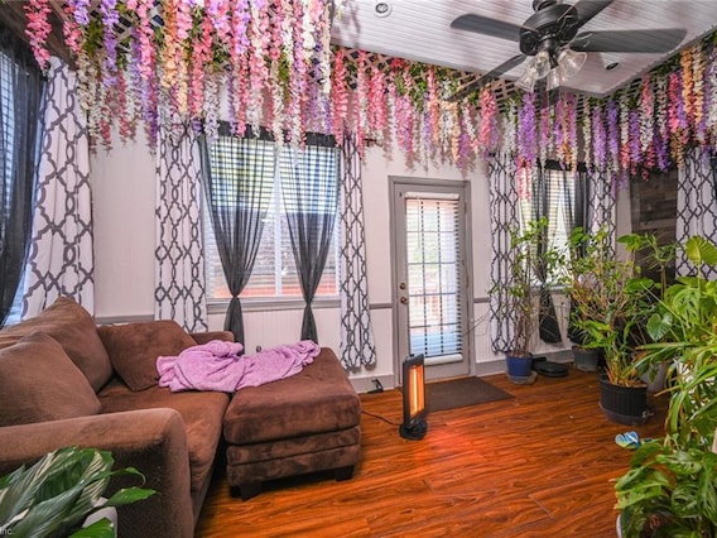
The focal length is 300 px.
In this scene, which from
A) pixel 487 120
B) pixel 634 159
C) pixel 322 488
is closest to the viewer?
pixel 322 488

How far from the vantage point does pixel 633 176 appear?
12.8 feet

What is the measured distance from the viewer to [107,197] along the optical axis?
2.62 m

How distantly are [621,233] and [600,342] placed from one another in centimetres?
270

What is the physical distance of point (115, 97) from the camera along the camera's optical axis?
2.55 m

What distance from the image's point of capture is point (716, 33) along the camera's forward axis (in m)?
2.17

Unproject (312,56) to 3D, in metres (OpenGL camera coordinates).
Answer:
(-0.32, 1.52, -2.15)

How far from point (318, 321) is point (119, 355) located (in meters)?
1.53

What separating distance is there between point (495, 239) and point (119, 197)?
3.68 metres

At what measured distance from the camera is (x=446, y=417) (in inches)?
96.2

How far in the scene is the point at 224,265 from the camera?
2.77 m

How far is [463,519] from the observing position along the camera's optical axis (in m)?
1.44

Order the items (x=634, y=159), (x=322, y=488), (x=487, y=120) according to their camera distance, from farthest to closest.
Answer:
(x=634, y=159) > (x=487, y=120) > (x=322, y=488)

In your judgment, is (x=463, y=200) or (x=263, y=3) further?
(x=463, y=200)

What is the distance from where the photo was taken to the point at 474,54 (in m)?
2.42

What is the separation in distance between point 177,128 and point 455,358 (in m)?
3.53

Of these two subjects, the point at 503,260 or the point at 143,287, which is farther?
the point at 503,260

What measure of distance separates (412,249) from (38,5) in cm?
309

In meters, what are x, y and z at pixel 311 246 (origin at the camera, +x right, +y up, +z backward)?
(-0.45, 0.21, -2.93)

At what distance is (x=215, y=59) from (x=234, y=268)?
1658 millimetres

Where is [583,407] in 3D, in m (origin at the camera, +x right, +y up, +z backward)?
(1.96, -1.20, -2.48)

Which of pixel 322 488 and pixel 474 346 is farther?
pixel 474 346

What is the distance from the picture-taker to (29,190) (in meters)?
2.11
